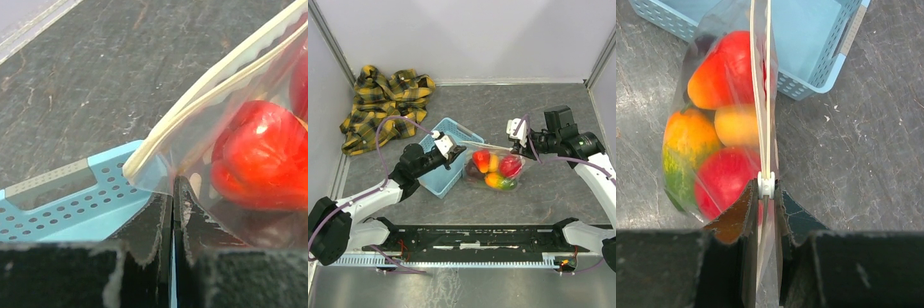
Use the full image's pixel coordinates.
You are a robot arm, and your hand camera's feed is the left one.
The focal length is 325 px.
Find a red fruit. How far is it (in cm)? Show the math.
Pixel: (273, 160)
Endpoints: (278, 105), (278, 209)
Apparent span = 209 − 105 = 104 px
True span ≈ 5.9 cm
Depth = focal length × true span ÷ apparent span = 325 × 5.9 ÷ 104 = 18.4 cm
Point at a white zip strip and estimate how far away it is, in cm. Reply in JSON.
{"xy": [222, 88], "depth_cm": 13.5}
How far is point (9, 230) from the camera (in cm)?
31.7
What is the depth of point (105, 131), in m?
0.431
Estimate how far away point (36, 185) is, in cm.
29.1
